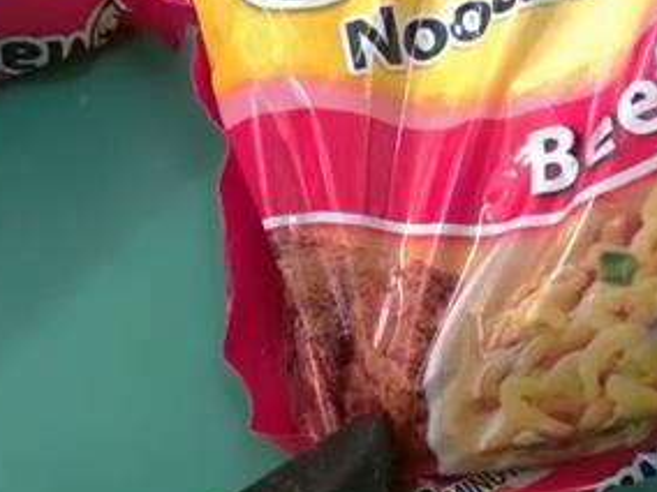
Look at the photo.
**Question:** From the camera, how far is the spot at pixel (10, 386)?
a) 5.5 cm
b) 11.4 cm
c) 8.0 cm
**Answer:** b

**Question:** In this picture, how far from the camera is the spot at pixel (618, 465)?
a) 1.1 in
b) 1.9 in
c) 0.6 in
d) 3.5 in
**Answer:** d

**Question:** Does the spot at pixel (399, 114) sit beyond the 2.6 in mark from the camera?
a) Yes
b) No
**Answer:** a

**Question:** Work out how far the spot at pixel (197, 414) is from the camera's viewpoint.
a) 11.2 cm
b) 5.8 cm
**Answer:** a

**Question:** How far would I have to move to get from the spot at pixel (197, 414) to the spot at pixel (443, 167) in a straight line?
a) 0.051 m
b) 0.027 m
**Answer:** a

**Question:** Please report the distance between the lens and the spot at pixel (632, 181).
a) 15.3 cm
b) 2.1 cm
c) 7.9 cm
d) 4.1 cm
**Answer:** c

